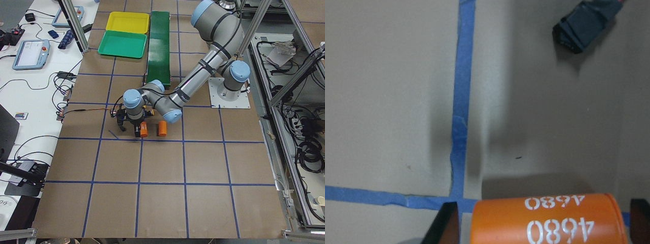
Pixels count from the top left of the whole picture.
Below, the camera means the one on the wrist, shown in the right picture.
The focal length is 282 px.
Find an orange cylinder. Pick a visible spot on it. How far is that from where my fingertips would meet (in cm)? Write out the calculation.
Where the fingertips would meet: pixel (541, 207), depth ≈ 16.0 cm
Orange cylinder: pixel (545, 214), depth ≈ 15.1 cm
Forward = object depth − fingertip depth = 15.1 − 16.0 = -0.9 cm
Right of the fingertips ≈ 0.1 cm
Down from the fingertips ≈ 0.1 cm
Distance = √(forward² + right² + down²) = √((-0.9)² + 0.1² + 0.1²) = 0.9 cm
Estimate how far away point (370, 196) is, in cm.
18.6
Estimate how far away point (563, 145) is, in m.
0.179
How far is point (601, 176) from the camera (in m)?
0.182
